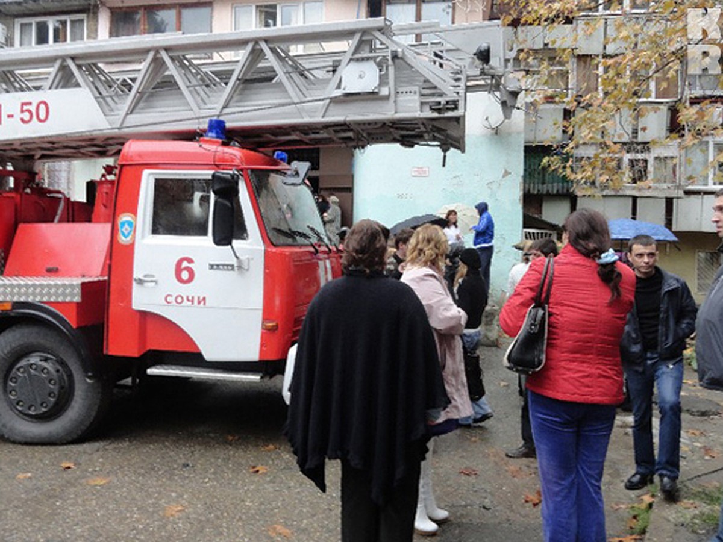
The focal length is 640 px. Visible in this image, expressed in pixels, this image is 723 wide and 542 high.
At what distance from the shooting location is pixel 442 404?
295 centimetres

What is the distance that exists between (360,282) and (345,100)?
3148 millimetres

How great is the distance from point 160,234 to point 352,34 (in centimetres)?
241

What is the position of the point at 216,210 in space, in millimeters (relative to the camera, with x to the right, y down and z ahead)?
(-1133, -474, 5031)

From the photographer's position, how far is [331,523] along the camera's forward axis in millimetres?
4316

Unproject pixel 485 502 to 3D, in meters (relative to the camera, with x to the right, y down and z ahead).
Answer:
(0.91, 1.69, 4.69)

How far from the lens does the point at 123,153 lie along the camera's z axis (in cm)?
568

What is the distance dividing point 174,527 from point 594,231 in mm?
3193

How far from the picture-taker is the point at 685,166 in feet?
59.6

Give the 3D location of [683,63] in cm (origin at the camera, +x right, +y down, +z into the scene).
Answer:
(711, -458, 1420)

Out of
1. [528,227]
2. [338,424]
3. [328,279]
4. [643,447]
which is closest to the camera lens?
[338,424]

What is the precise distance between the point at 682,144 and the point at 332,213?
702cm

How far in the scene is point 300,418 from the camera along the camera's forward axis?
2.99 meters

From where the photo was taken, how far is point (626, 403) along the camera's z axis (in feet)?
23.5

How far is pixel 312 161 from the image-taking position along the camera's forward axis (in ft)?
51.1

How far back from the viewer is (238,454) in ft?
18.3

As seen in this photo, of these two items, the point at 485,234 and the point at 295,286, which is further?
the point at 485,234

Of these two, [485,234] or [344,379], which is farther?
[485,234]

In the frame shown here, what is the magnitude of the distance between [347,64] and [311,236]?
1.58 metres

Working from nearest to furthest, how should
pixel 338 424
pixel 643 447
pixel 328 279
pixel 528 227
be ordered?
pixel 338 424
pixel 643 447
pixel 328 279
pixel 528 227

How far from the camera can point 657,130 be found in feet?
59.6

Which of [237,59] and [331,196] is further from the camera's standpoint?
[331,196]

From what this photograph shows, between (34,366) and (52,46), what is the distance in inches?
117
